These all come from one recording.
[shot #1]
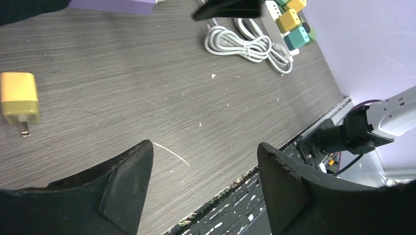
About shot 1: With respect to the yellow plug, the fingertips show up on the right side of the frame.
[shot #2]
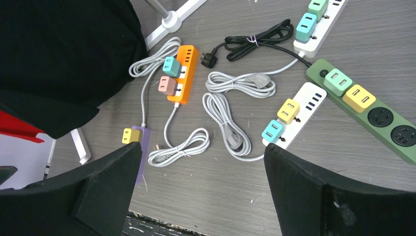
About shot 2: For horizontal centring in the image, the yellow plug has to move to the left.
